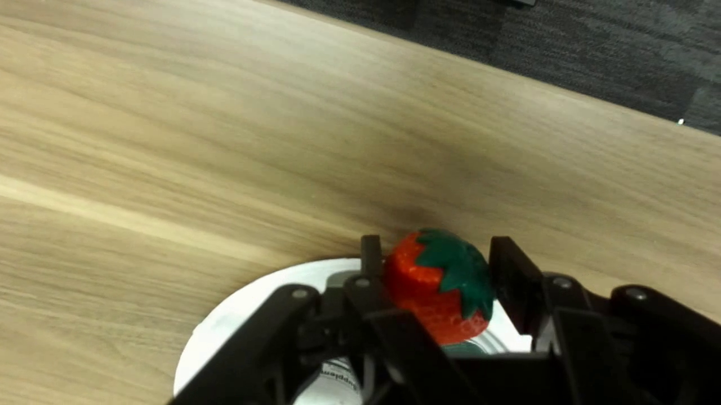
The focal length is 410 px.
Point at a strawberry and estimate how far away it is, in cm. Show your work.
Position in the image: (439, 289)
Edges: (399, 242), (488, 324)
Span in the image = √((488 - 399)² + (324 - 242)²) = 121 px
True span ≈ 4.4 cm
Depth = focal length × true span / span in the image = 410 × 4.4 / 121 = 14.9 cm
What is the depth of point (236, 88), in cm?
19.5
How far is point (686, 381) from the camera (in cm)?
10.0
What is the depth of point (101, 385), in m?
0.257
